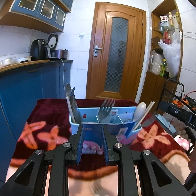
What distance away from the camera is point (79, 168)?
16.9 cm

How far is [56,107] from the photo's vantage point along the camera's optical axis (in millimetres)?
400

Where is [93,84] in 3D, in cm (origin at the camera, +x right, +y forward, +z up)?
(-7.9, 151.8, 21.9)

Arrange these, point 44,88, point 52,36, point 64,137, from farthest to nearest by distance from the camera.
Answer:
1. point 52,36
2. point 44,88
3. point 64,137

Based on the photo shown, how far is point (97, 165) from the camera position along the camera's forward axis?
18.3 centimetres

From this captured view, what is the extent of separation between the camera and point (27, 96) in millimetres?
585

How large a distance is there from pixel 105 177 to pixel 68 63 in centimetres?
143.0

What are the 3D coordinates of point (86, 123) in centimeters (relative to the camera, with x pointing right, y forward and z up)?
(-2.2, 16.9, -4.7)

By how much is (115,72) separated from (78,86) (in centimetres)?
65.4

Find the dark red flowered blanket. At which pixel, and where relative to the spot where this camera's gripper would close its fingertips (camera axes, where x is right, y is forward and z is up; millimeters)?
(45, 119), offset (-195, 186, -38)

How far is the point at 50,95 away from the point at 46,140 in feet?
2.77

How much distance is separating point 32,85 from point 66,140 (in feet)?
2.07

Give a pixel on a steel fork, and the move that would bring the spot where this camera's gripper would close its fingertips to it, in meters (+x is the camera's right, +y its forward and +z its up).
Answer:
(105, 109), offset (0.022, 0.074, 0.017)

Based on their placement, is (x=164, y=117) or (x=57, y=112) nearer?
(x=57, y=112)

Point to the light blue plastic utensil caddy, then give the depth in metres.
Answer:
(74, 126), 0.173 metres

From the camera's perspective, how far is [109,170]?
0.566ft

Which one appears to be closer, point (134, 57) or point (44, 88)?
point (44, 88)

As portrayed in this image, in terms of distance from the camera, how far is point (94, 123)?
17.1cm

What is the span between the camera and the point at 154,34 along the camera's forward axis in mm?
975

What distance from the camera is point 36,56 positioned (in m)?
0.83
